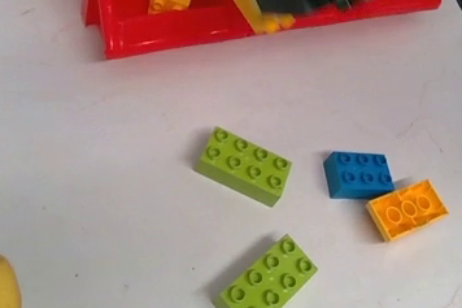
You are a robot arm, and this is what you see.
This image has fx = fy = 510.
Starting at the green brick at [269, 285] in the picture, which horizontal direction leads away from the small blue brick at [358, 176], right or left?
left

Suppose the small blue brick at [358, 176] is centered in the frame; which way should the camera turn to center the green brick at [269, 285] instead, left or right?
left

